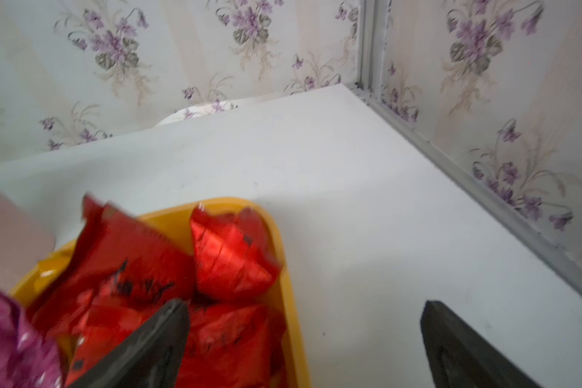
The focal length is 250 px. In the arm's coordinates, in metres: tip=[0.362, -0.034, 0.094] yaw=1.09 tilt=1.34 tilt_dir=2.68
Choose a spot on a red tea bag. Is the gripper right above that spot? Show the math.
Red tea bag: at (238, 270)
Going straight down, the gripper lands at: (306, 347)
Error right in the image ≈ -0.034 m
Error up in the image ≈ 0.028 m
Image right, in the arm's axes = (cos(yaw), sin(yaw)) = (cos(1.09), sin(1.09)) = (0.462, 0.887)
Image up, in the arm's axes = (-sin(yaw), cos(yaw)) = (-0.887, 0.462)
Move = error right × image right + error up × image up = -0.034 × (0.462, 0.887) + 0.028 × (-0.887, 0.462) = (-0.041, -0.017) m
New position = tip + move = (0.362, -0.034) + (-0.041, -0.017) = (0.321, -0.051) m
Distance to move = √((-0.041)² + (-0.017)²) = 0.044 m
Lined up (within 0.02 m)? 0.044 ≥ 0.02, so no
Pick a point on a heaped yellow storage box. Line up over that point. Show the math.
Heaped yellow storage box: at (170, 219)
Going straight down, the gripper lands at: (306, 347)
Error right in the image ≈ -0.087 m
Error up in the image ≈ 0.066 m
Image right, in the arm's axes = (cos(yaw), sin(yaw)) = (cos(1.09), sin(1.09)) = (0.462, 0.887)
Image up, in the arm's axes = (-sin(yaw), cos(yaw)) = (-0.887, 0.462)
Move = error right × image right + error up × image up = -0.087 × (0.462, 0.887) + 0.066 × (-0.887, 0.462) = (-0.099, -0.047) m
New position = tip + move = (0.362, -0.034) + (-0.099, -0.047) = (0.263, -0.081) m
Distance to move = √((-0.099)² + (-0.047)²) = 0.110 m
Lined up to begin with (within 0.02 m)? 0.110 ≥ 0.02, so no
